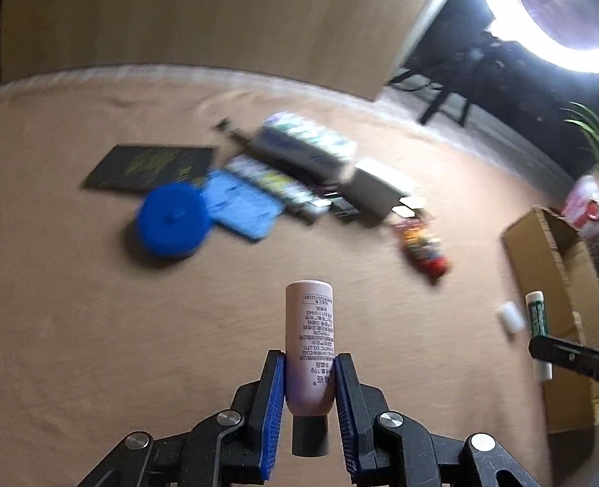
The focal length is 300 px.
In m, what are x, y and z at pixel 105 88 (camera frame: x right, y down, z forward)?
(-0.209, -0.175, 0.250)

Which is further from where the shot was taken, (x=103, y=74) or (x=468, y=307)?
(x=103, y=74)

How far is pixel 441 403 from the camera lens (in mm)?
181

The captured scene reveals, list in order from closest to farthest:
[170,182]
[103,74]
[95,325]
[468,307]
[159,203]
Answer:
[95,325]
[159,203]
[170,182]
[468,307]
[103,74]

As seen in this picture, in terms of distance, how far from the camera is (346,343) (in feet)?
0.609

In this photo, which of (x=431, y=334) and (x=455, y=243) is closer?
(x=431, y=334)

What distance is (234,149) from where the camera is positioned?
24.7cm

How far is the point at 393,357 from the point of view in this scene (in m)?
0.190

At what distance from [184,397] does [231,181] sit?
5.93 inches

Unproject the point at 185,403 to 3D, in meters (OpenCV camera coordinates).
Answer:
(-0.062, 0.084, 0.138)

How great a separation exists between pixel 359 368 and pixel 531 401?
0.681 feet

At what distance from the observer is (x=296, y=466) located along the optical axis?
13.5cm

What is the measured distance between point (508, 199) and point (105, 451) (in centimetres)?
53.9

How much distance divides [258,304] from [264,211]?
0.230 ft

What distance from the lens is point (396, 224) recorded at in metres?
0.259

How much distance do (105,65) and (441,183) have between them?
440 mm

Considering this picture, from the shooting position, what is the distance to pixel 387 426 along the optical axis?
0.069 m

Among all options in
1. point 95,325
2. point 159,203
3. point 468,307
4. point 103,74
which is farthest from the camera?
point 103,74

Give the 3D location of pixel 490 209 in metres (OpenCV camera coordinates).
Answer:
(0.249, -0.052, 0.343)

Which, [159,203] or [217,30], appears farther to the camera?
[217,30]

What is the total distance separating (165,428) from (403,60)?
557mm

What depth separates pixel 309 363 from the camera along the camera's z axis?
0.106m

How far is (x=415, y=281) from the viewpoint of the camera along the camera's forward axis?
0.232 m
